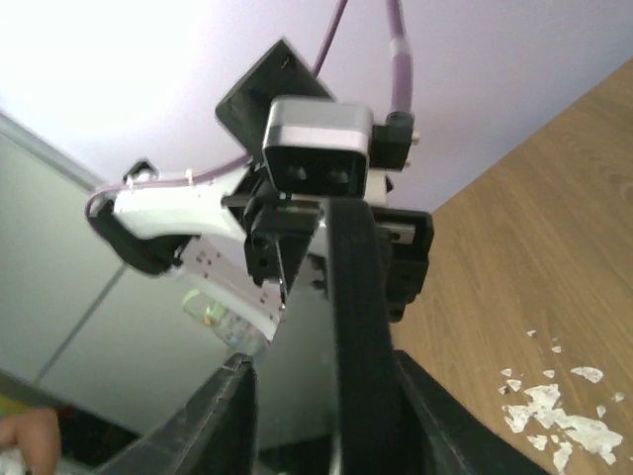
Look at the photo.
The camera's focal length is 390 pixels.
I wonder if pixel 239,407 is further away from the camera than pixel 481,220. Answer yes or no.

no

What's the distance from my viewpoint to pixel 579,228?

about 46.9 centimetres

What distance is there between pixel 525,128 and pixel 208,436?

about 79.0 centimetres

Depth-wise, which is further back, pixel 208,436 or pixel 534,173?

pixel 534,173

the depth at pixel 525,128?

about 70.2 centimetres

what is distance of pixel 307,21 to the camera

about 62.9 centimetres

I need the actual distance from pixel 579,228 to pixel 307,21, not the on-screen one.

about 50.7 centimetres

